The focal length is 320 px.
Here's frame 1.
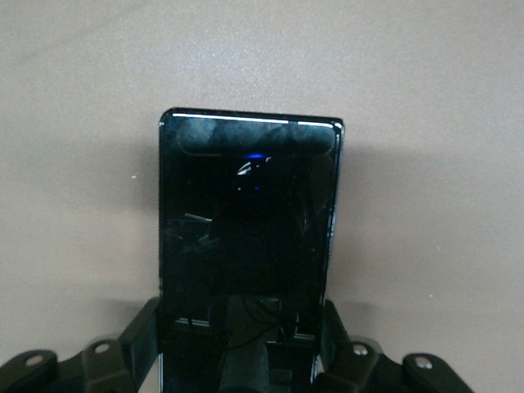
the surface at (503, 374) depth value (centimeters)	15.2
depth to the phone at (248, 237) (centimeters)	12.4
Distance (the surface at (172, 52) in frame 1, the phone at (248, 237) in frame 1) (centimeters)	7.9
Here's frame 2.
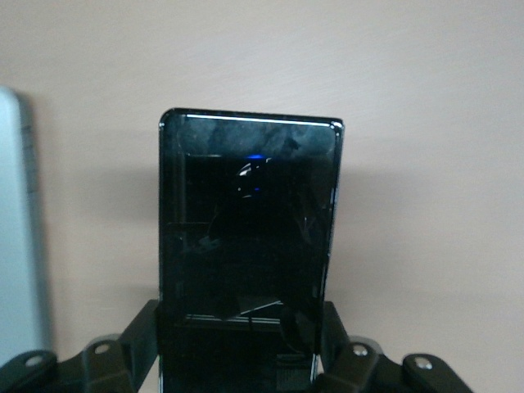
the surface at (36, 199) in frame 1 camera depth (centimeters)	13.8
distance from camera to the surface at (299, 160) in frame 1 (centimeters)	11.7
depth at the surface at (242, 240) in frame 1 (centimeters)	12.4
